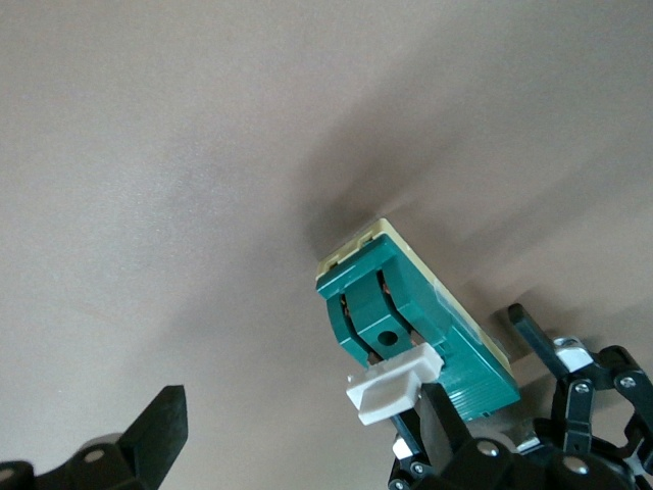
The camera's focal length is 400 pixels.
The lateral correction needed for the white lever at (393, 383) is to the right.
